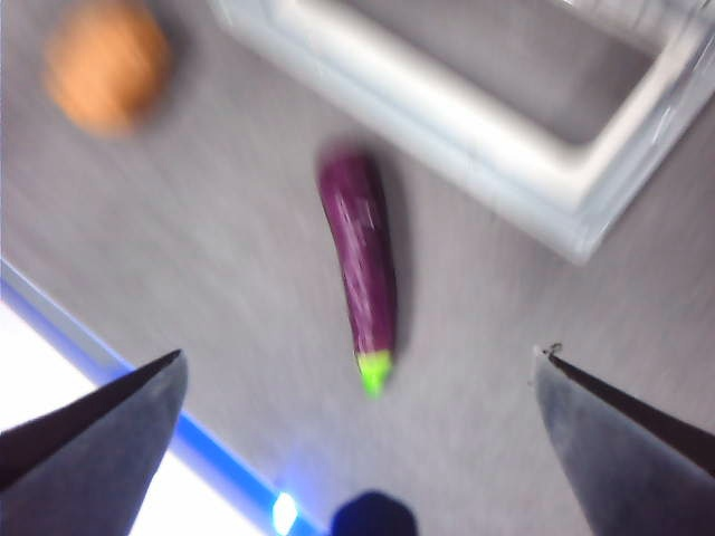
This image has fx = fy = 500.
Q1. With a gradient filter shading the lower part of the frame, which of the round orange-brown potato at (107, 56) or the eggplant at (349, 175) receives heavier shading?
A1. the eggplant

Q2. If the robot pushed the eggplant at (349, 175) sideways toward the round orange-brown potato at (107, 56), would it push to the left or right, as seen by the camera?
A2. left

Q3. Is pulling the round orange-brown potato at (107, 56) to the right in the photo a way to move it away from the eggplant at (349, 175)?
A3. no

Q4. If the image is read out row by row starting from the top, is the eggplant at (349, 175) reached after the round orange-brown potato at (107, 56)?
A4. yes

